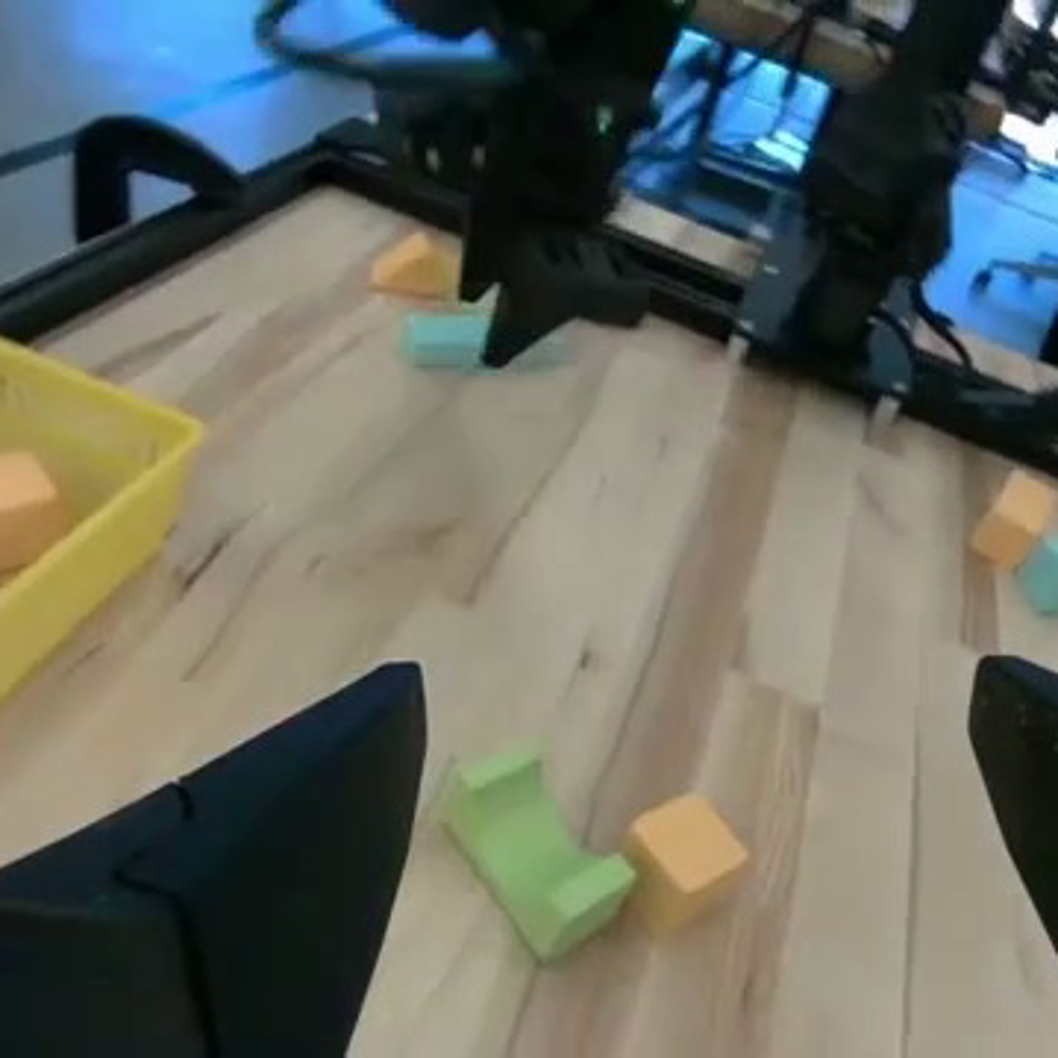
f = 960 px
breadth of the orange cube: 3.7 centimeters
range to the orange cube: 30.7 centimeters
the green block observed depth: 30.6 centimeters
